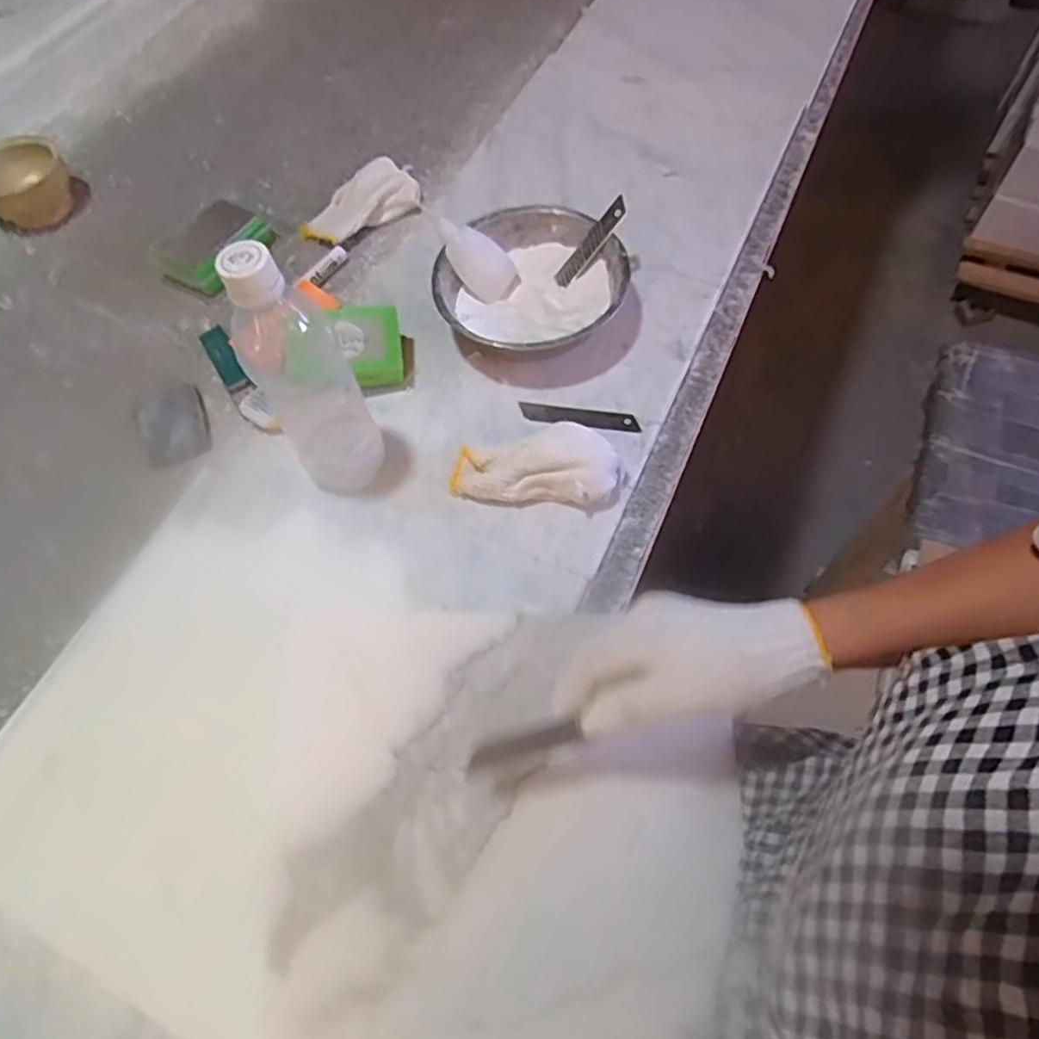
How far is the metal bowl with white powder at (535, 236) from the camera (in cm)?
58.6
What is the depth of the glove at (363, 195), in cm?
68.9
